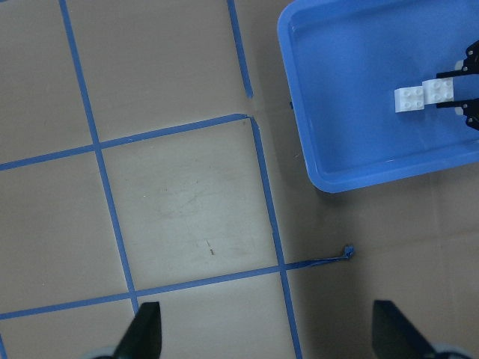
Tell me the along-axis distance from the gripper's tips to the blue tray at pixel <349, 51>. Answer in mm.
The fingertips would come level with the blue tray at pixel <349, 51> after a forward move of 358 mm.
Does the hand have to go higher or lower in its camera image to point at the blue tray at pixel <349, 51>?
In the camera picture, the vertical way to aim at the blue tray at pixel <349, 51> is up.
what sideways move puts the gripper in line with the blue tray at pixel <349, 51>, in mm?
Seen from the wrist camera, the blue tray at pixel <349, 51> is offset from the fingertips by 139 mm to the right.
